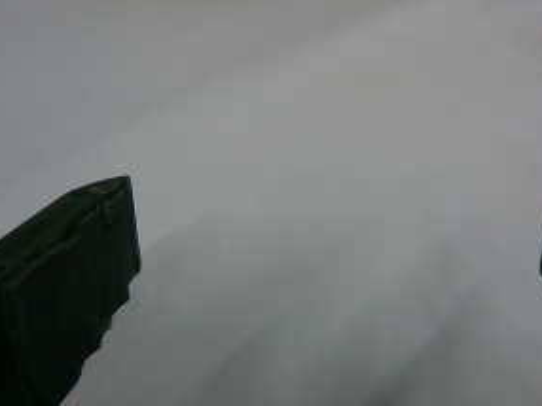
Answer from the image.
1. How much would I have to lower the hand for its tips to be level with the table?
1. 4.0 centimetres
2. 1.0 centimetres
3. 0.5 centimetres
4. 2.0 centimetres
1
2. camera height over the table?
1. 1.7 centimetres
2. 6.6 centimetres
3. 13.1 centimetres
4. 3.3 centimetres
3
